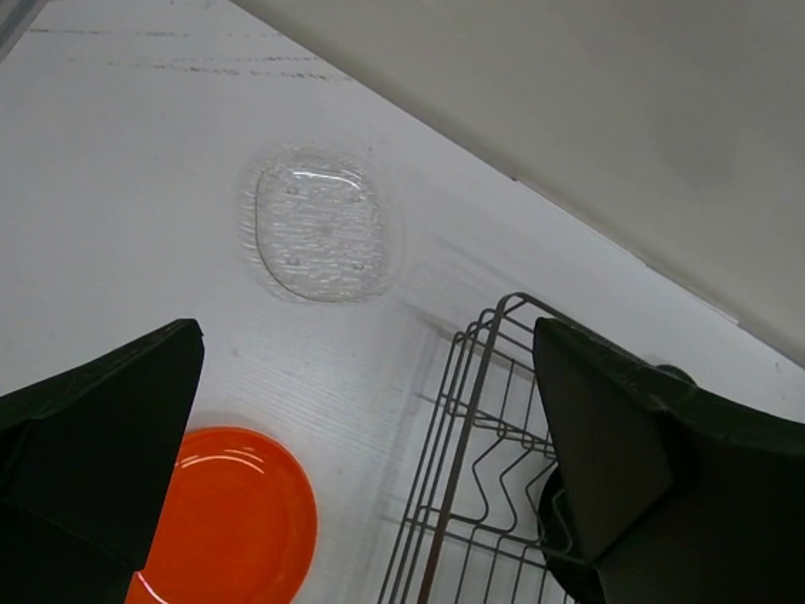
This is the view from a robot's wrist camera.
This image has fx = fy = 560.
The forward distance from the fingertips along the gripper's pointing direction to the orange plate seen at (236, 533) is 26 mm.
The left/right gap between the gripper fingers and the orange plate measures 105 mm to the left.
